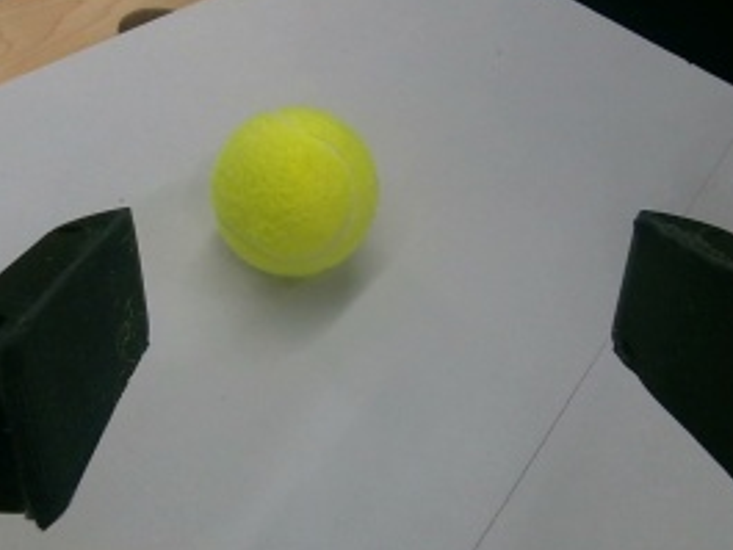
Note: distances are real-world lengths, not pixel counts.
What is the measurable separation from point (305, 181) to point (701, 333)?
148 millimetres

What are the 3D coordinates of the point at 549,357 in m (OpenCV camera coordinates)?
(0.078, 0.036, 0.258)

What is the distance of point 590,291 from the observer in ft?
0.943

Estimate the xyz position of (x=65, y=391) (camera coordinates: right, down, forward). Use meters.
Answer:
(-0.039, 0.015, 0.075)

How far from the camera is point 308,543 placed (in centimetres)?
19.2

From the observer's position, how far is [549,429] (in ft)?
0.779

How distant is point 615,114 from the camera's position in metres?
0.382

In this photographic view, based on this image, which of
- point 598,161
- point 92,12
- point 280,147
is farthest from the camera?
point 92,12

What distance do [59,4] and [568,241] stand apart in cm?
34.2

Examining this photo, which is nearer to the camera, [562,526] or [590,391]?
[562,526]

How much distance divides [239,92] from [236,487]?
0.210 meters

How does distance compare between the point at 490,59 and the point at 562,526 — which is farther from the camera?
the point at 490,59

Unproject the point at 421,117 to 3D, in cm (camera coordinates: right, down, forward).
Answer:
(3.1, -8.8, 34.0)

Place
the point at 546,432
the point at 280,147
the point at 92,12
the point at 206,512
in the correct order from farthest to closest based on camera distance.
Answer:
the point at 92,12
the point at 546,432
the point at 280,147
the point at 206,512

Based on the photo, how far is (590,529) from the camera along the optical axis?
216 mm

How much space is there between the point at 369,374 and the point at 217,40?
0.225 meters

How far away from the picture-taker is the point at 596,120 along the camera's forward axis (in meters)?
0.374

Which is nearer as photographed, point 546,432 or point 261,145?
point 261,145

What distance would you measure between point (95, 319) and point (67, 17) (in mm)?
365

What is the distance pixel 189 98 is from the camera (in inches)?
12.27

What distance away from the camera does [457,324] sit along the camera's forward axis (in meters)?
0.259

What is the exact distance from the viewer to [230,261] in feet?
0.834
